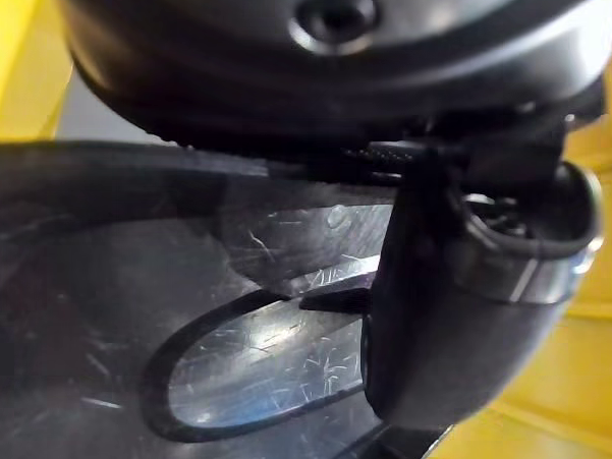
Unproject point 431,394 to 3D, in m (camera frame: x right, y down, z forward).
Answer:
(0.030, 0.040, 0.070)

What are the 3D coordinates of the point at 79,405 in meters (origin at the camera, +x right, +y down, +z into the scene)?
(-0.056, 0.044, 0.076)

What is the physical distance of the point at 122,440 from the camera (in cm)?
10.3

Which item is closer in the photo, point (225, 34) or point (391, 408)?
point (225, 34)

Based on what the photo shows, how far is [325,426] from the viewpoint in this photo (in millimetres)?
125

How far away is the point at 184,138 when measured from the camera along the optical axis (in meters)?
0.064

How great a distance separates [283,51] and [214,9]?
1.1cm

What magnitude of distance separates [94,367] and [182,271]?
0.091 feet

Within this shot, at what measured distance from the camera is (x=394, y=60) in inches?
1.72

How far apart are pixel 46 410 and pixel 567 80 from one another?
0.386ft

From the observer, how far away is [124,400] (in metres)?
0.086

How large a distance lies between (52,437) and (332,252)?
89mm

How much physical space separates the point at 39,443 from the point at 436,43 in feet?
0.403

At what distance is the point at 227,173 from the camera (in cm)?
6.7

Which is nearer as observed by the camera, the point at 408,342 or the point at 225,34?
the point at 225,34

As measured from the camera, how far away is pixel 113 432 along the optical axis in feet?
0.314

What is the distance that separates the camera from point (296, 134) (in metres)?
0.062

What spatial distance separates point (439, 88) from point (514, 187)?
0.021 m

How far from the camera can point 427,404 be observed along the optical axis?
7.2cm

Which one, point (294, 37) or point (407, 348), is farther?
point (407, 348)

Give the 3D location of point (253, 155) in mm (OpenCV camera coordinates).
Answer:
(-12, -17, 70)
